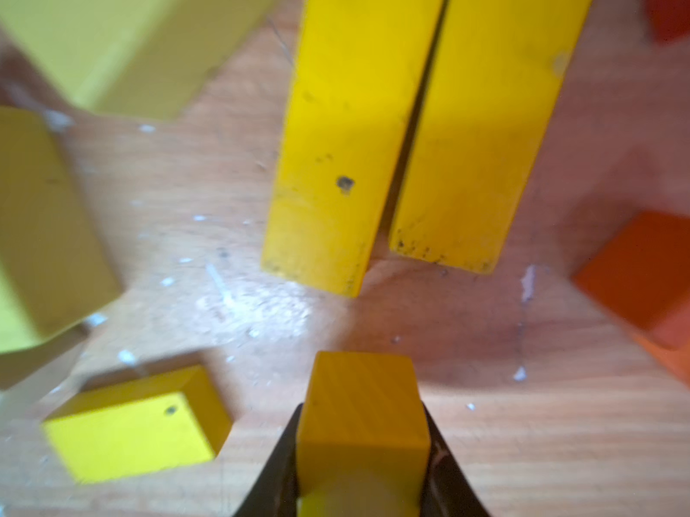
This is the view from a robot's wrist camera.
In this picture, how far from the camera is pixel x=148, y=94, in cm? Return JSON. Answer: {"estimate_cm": 7.4}
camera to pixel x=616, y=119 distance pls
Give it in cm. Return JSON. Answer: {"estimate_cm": 7.7}
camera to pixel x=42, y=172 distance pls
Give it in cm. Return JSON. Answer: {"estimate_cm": 9.1}
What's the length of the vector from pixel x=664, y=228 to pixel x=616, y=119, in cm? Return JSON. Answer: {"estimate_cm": 3.1}
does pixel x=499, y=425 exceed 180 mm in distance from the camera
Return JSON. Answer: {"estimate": false}
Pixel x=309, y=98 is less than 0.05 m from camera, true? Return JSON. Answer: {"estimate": false}
